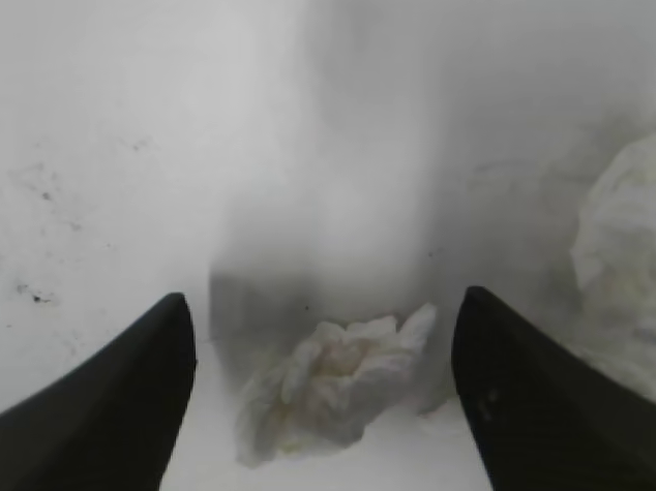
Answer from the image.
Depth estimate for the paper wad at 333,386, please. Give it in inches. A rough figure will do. It's about 5 in away.
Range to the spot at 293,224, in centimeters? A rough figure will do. About 12 cm.
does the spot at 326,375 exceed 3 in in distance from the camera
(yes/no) Yes
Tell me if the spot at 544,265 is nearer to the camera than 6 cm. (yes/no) No
